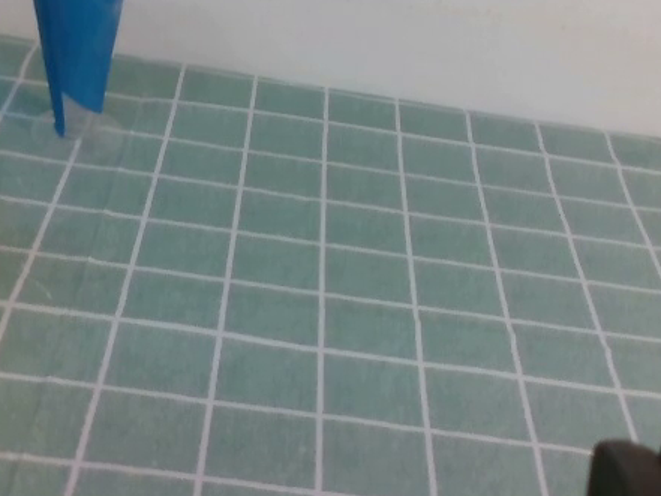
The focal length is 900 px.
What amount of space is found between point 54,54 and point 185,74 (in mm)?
124

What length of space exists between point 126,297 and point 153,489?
0.358 feet

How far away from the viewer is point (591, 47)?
0.624 m

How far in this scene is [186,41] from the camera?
61.3 centimetres

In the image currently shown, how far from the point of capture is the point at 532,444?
42.4 cm

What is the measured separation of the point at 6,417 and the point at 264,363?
0.118m

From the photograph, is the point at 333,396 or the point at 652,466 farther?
the point at 333,396

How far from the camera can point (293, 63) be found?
0.627 meters

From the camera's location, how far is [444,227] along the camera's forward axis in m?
0.536

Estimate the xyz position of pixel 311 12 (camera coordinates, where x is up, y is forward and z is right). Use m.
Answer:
(0.156, 0.603, -0.013)

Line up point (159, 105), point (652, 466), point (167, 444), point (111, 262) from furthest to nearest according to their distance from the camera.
point (159, 105)
point (111, 262)
point (167, 444)
point (652, 466)

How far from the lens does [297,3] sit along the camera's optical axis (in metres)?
0.598

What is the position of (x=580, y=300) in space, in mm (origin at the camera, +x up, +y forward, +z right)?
(-29, 510, 138)

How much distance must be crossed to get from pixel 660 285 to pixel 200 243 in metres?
0.266

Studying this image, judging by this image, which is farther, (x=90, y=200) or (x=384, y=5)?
(x=384, y=5)

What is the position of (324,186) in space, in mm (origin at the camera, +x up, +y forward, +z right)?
(37, 542, -4)

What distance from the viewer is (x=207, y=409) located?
398mm

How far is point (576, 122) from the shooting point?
663 mm

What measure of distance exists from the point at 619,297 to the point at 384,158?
164mm

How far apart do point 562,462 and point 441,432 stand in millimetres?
57

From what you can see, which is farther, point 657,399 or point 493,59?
point 493,59

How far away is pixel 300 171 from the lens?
549 millimetres

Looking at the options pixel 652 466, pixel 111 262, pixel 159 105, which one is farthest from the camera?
pixel 159 105
